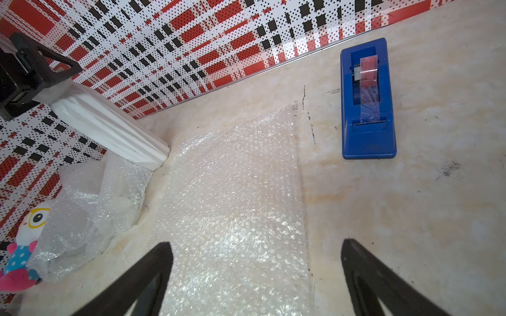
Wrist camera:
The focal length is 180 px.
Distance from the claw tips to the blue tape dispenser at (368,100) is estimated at 22.2 centimeters.
